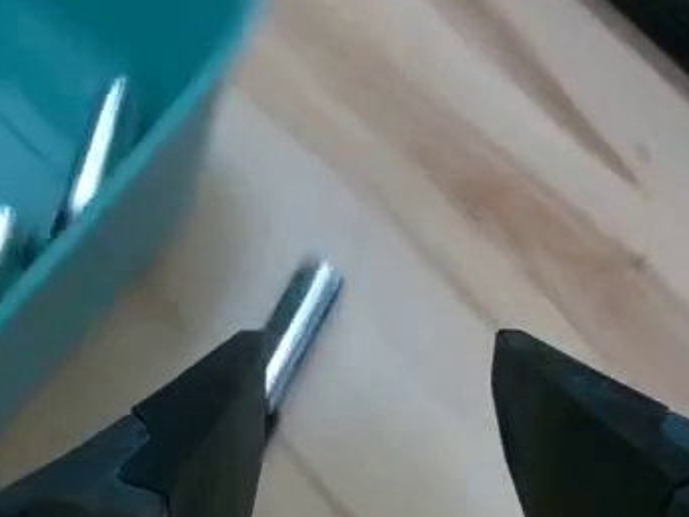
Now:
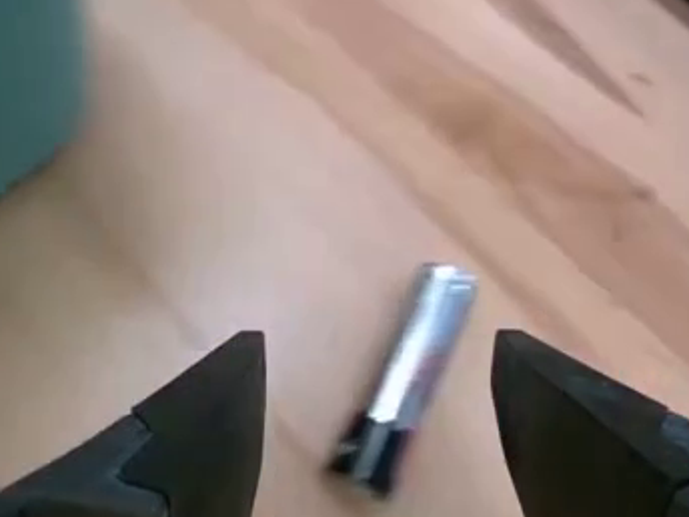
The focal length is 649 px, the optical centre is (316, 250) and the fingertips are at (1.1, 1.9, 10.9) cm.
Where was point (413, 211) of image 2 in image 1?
[434, 280]
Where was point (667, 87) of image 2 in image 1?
[664, 158]
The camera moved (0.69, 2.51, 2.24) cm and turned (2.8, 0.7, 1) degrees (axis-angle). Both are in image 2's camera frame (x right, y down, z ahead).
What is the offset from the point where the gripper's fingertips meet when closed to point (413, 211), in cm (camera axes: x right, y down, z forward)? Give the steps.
Match in image 1: (434, 280)
Lens distortion: small
Without the rotation = (434, 280) rotated by (-2.8, -0.7, -1) degrees = (427, 310)
Disparity in y = 310 - 211 = 99 px
Pixels from centre = 310 - 250 = 60 px
Depth = (focal length × move down - pixels from centre × move ahead) / disparity = (649 × 2.51 - 60 × 2.24) / 99 = (1628.99 - 134.4) / 99 = 1494.59 / 99 = 15.1 cm
Right of the camera = (x - centre x) × depth / focal length = (413 - 316) × 15.1 / 649 = 2.3 cm
Down from the camera = (y - centre y) × depth / focal length = (211 - 250) × 15.1 / 649 = -0.9 cm
Offset = (right, down, depth) - fingertips = (2.3, -0.9, 15.1) - (1.1, 1.9, 10.9) = (1.2, -2.8, 4.2) cm
Between the fingers? no
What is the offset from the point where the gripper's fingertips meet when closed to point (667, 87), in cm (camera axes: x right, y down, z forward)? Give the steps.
Match in image 1: (664, 158)
Lens distortion: small
Without the rotation = (664, 158) rotated by (-2.8, -0.7, -1) degrees = (650, 185)
Disparity in y = 185 - 87 = 98 px
Pixels from centre = 185 - 250 = -65 px
Depth = (focal length × move down - pixels from centre × move ahead) / disparity = (649 × 2.51 - (-65) × 2.24) / 98 = (1628.99 - (-145.6)) / 98 = 1774.59 / 98 = 18.1 cm
Right of the camera = (x - centre x) × depth / focal length = (667 - 316) × 18.1 / 649 = 9.8 cm
Down from the camera = (y - centre y) × depth / focal length = (87 - 250) × 18.1 / 649 = -4.5 cm
Offset = (right, down, depth) - fingertips = (9.8, -4.5, 18.1) - (1.1, 1.9, 10.9) = (8.7, -6.4, 7.2) cm
Between the fingers? no
